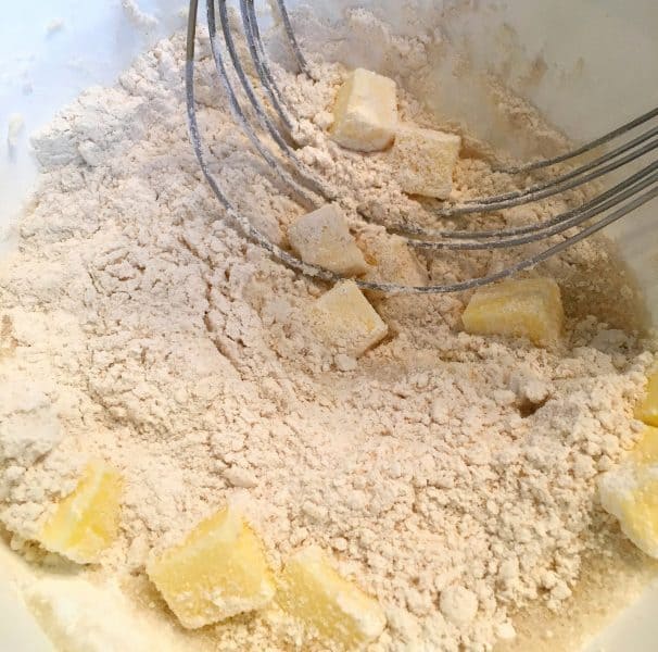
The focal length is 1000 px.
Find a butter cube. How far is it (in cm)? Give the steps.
Location: (214, 572)
Opposite edges: (162, 594), (262, 549)
Apparent span = √((262 − 162)² + (594 − 549)²) = 110 px
Physical span ≈ 1.8 cm
Depth = focal length × physical span ÷ apparent span = 1000 × 1.8 ÷ 110 = 16.4 cm
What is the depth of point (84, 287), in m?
0.194
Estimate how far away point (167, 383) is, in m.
0.184
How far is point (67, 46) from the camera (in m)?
0.214
